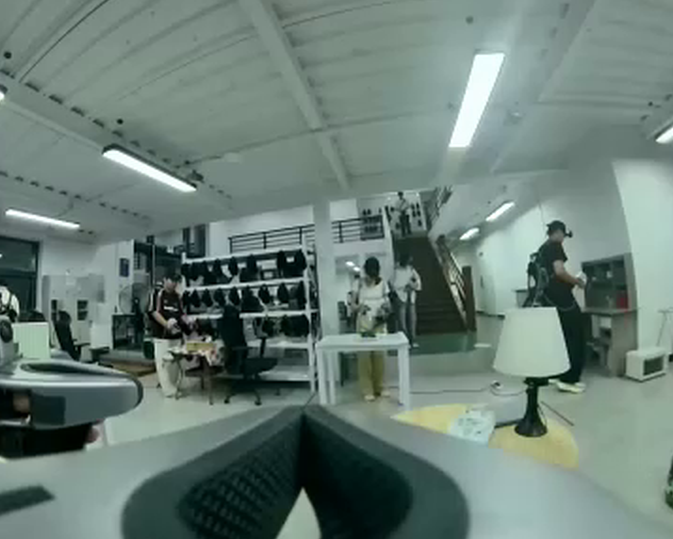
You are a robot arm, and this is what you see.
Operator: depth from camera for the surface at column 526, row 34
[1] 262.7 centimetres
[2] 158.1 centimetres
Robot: 2
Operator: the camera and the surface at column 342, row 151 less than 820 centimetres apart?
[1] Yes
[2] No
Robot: 1
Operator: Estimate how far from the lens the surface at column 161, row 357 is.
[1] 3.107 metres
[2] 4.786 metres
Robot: 1
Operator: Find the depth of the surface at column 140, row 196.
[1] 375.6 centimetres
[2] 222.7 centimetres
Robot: 1
